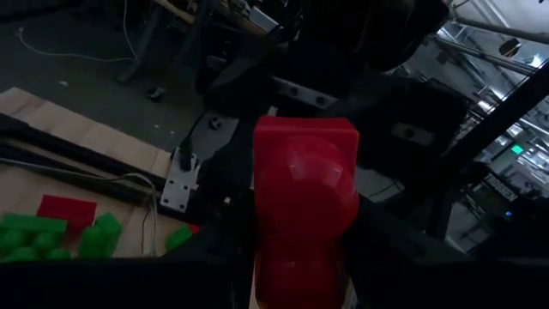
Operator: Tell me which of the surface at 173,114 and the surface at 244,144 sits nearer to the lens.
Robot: the surface at 244,144
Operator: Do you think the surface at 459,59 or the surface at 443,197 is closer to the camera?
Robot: the surface at 443,197
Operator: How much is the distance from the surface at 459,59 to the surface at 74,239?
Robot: 535.3 cm
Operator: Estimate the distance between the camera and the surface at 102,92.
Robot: 201.2 cm
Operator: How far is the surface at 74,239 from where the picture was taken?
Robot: 37.4 cm
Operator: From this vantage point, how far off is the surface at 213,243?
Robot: 6.5 cm
